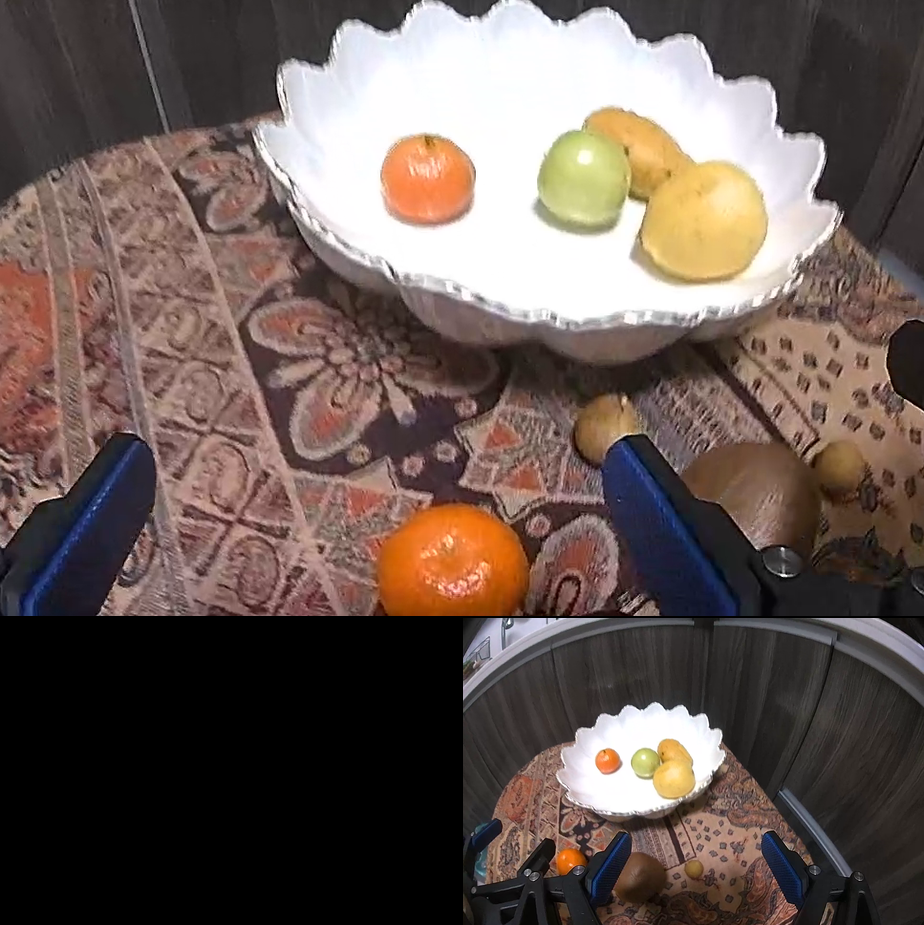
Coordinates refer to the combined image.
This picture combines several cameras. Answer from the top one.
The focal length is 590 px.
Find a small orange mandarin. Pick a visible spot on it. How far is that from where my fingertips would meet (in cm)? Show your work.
Where the fingertips would meet: at (375, 430), depth ≈ 13.1 cm
Small orange mandarin: at (428, 178), depth ≈ 27.8 cm
Forward = object depth − fingertip depth = 27.8 − 13.1 = 14.7 cm
Right of the fingertips ≈ 2.5 cm
Down from the fingertips ≈ -8.1 cm
Straight-line distance = √(forward² + right² + down²) = √(14.7² + 2.5² + (-8.1)²) = 17.0 cm
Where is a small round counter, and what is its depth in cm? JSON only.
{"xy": [23, 352], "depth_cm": 25.7}
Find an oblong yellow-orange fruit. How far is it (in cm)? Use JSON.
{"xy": [639, 144], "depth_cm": 28.6}
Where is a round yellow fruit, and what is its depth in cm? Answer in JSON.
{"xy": [702, 221], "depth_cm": 22.2}
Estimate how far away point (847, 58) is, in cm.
30.5
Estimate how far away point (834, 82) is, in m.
0.324
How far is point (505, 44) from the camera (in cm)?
36.2
